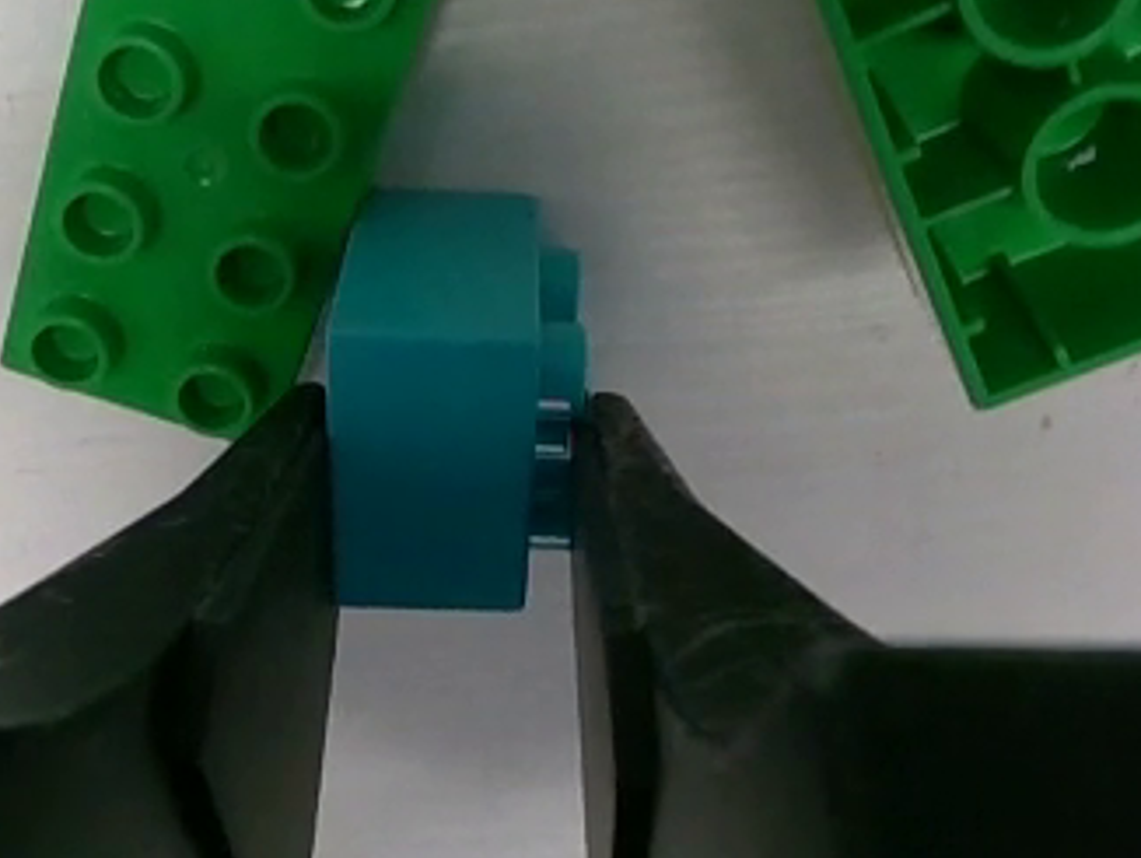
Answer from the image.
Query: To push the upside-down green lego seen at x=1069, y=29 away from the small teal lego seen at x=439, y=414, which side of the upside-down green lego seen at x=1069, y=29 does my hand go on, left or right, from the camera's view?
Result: Left.
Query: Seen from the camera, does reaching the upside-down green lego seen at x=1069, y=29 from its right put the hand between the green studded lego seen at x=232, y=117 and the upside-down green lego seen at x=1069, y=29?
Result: No.
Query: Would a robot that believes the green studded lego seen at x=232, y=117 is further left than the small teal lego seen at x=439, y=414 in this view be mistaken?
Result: No.
